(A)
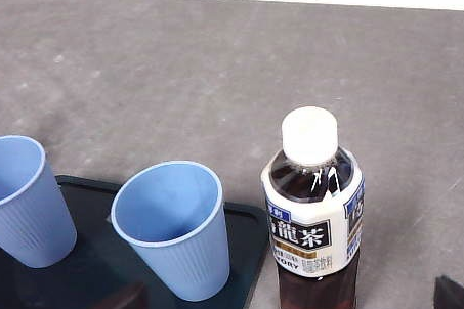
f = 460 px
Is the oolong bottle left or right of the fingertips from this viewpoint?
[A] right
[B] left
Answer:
A
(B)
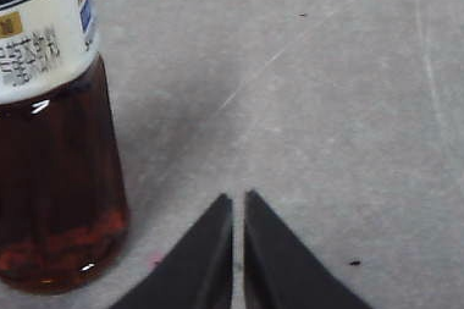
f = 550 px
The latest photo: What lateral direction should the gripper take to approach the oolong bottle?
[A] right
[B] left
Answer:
B
